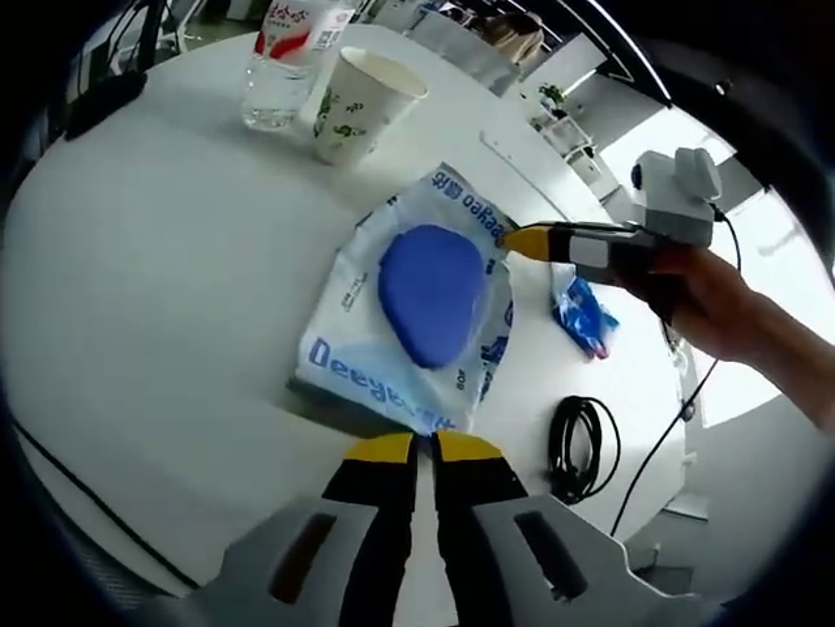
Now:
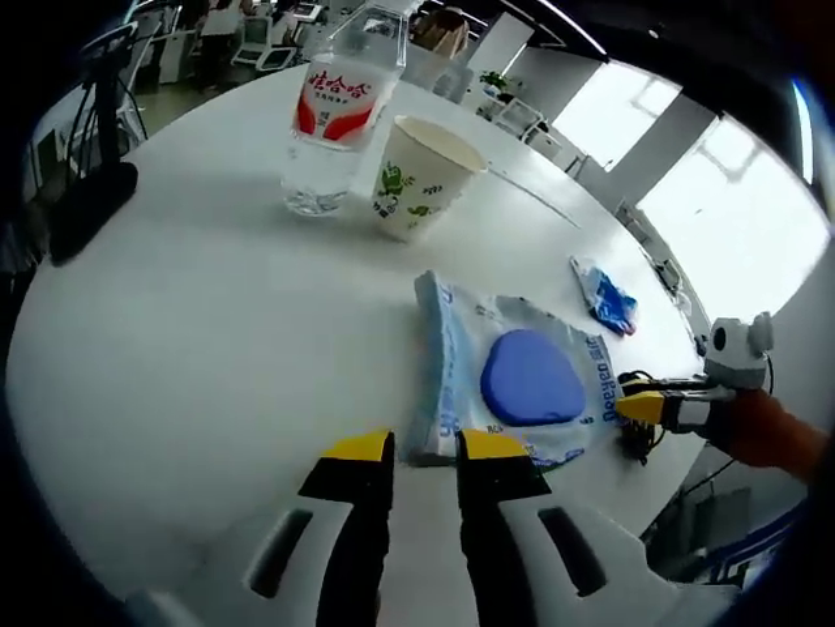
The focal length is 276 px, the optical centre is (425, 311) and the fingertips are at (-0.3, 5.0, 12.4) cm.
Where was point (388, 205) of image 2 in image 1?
[319, 125]
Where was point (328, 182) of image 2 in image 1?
[272, 98]
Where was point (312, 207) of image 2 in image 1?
[261, 122]
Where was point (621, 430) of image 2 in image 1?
[547, 460]
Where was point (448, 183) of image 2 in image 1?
[374, 104]
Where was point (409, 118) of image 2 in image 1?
[366, 53]
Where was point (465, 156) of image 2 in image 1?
[399, 80]
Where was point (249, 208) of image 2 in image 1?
[218, 120]
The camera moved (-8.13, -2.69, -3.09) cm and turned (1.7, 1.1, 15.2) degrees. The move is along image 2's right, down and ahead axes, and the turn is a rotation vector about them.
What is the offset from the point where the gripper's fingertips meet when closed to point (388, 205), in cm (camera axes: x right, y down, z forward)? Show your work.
Same point in image 1: (319, 125)
Lens distortion: too large to triangulate
Depth ≈ 18.3 cm
Right of the camera ≈ -2.7 cm
Down from the camera ≈ -7.4 cm
Offset = (right, down, depth) - fingertips = (-2.7, -7.4, 18.3) - (-0.3, 5.0, 12.4) = (-2.4, -12.4, 5.9) cm
Between the fingers? no
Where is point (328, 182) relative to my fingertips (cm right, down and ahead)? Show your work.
Same point in image 1: (272, 98)
Lens distortion: too large to triangulate
Depth ≈ 16.0 cm
Right of the camera ≈ -6.5 cm
Down from the camera ≈ -8.5 cm
Offset = (right, down, depth) - fingertips = (-6.5, -8.5, 16.0) - (-0.3, 5.0, 12.4) = (-6.2, -13.5, 3.6) cm
Between the fingers? no
